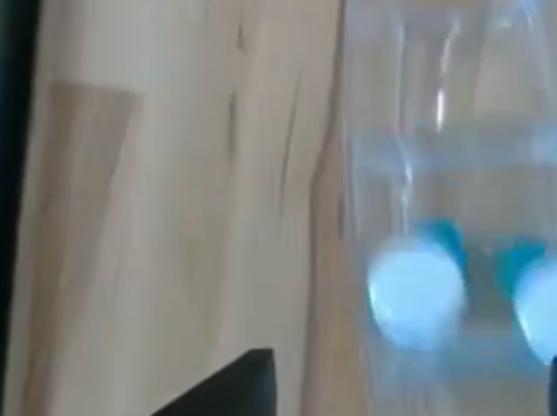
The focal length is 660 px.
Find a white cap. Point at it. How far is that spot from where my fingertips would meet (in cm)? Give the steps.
Where the fingertips would meet: pixel (416, 381), depth ≈ 11.0 cm
White cap: pixel (415, 272), depth ≈ 19.0 cm
Forward = object depth − fingertip depth = 19.0 − 11.0 = 8.0 cm
Right of the fingertips ≈ 0.7 cm
Down from the fingertips ≈ -1.7 cm
Distance = √(forward² + right² + down²) = √(8.0² + 0.7² + (-1.7)²) = 8.2 cm
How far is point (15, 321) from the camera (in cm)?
31.7
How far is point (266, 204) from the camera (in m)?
0.30
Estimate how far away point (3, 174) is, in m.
0.29
